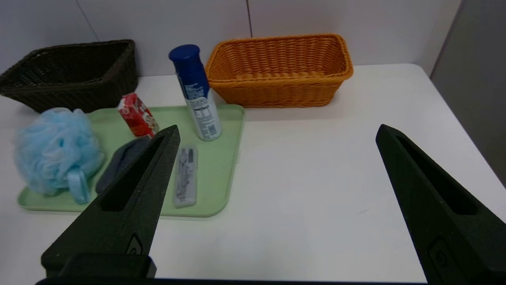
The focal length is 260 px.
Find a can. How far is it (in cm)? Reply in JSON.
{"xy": [183, 56], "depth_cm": 37.8}
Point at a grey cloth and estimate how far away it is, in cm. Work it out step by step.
Position in the image: (127, 152)
Edge pixels: (97, 183), (144, 136)
Apparent span = sqrt((144 - 97)^2 + (183 - 136)^2) = 66 px
Physical span: about 10.9 cm
Distance from the camera = focal length * physical span / apparent span = 260 * 10.9 / 66 = 42.9 cm
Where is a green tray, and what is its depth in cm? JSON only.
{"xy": [216, 151], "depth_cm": 47.9}
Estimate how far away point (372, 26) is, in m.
0.568
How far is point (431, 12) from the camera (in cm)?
53.7
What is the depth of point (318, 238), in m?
0.346
